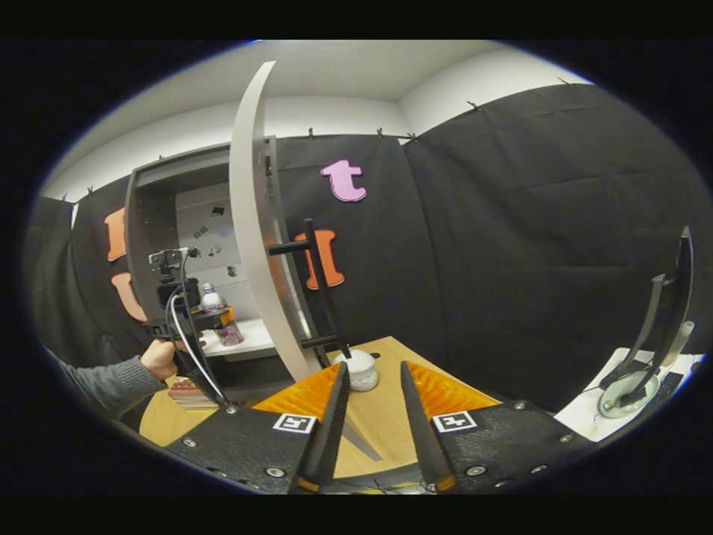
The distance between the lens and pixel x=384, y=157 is 1.19 metres.
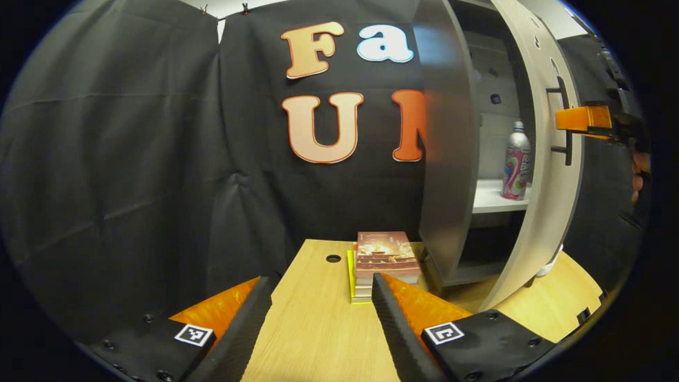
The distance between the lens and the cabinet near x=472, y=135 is 0.35 metres.
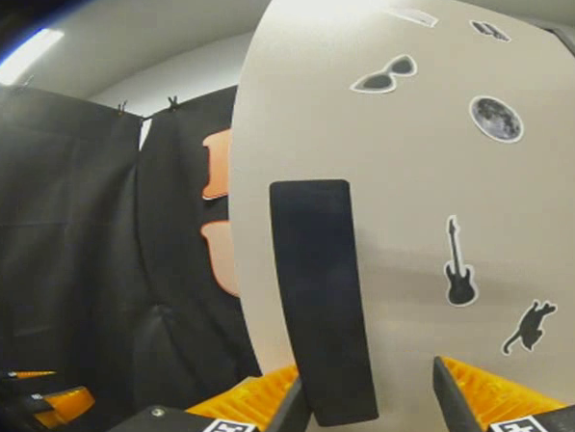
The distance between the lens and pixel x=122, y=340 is 0.93 metres.
